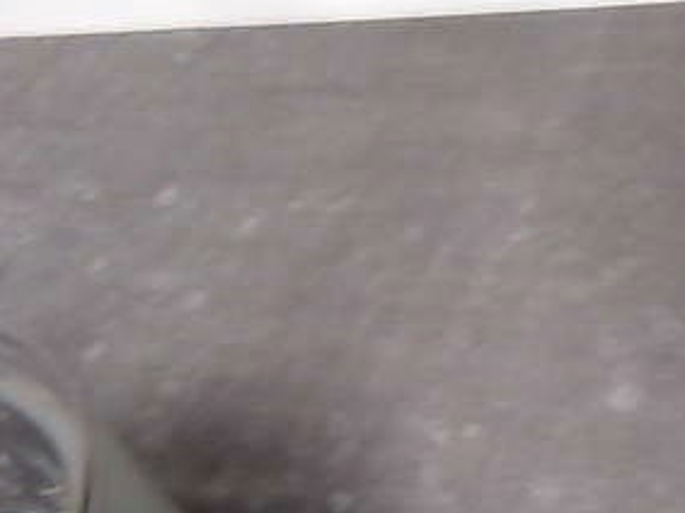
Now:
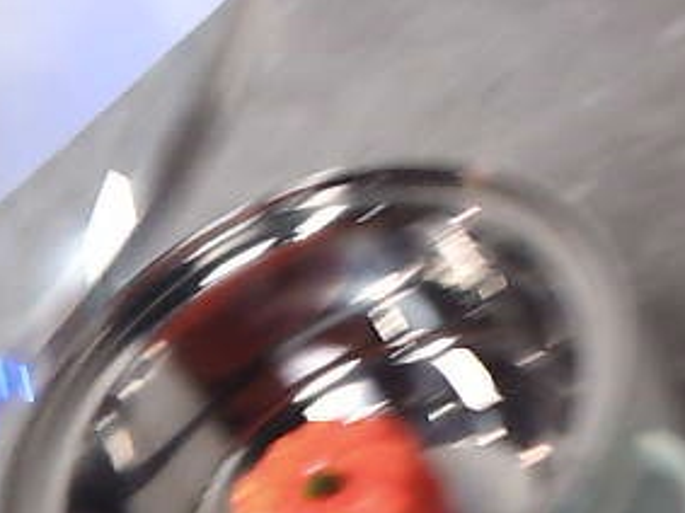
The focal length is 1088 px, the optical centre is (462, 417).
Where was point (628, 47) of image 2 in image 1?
[124, 215]
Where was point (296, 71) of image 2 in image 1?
out of view
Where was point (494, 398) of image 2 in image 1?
out of view
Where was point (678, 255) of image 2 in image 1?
[191, 392]
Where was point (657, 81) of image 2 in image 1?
[153, 242]
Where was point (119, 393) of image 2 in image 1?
out of view
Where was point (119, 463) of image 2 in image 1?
out of view
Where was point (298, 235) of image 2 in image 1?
out of view
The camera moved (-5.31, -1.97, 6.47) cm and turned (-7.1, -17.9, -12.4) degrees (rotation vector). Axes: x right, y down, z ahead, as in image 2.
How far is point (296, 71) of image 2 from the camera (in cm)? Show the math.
Match in image 1: out of view, so can't triangulate
Estimated depth ~ 79.8 cm
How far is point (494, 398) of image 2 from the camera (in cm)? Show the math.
Match in image 1: out of view, so can't triangulate
Estimated depth ~ 46.6 cm
